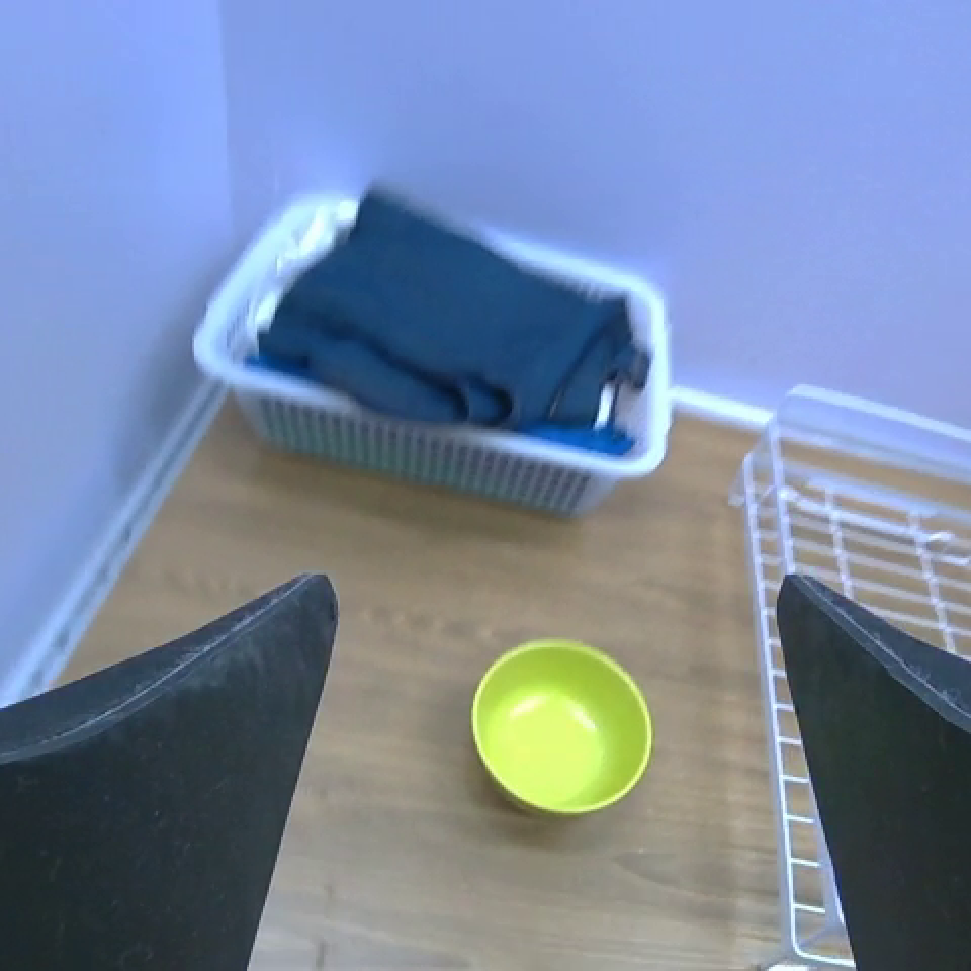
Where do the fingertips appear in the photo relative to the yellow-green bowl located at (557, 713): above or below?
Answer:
above
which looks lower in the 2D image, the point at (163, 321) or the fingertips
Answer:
the fingertips
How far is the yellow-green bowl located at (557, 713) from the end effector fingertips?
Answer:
0.404 m
